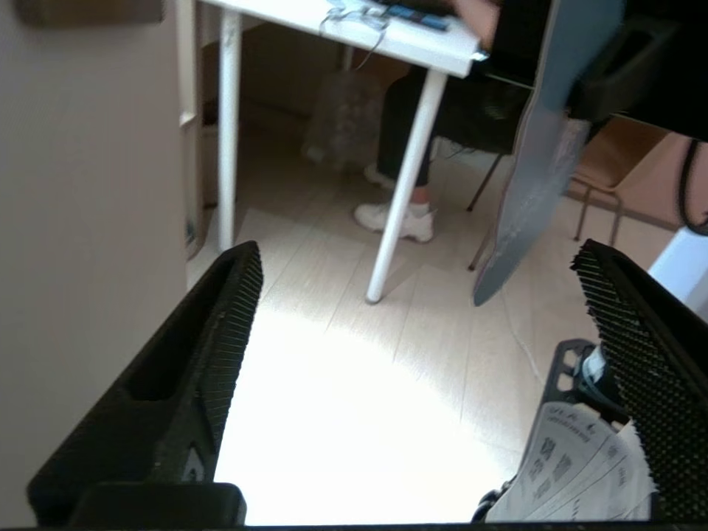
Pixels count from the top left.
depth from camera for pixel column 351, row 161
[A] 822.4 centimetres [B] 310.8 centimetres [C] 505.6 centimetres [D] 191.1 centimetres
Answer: D
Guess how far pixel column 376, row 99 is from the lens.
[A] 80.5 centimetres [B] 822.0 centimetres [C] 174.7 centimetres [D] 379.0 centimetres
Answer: C
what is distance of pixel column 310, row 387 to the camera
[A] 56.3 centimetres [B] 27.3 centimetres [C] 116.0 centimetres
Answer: C
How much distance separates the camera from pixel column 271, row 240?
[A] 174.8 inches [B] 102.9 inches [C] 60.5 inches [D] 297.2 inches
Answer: C
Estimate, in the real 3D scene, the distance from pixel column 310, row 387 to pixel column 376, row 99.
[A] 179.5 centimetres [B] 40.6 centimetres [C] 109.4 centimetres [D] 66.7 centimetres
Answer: C
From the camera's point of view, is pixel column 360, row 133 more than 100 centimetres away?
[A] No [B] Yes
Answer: B
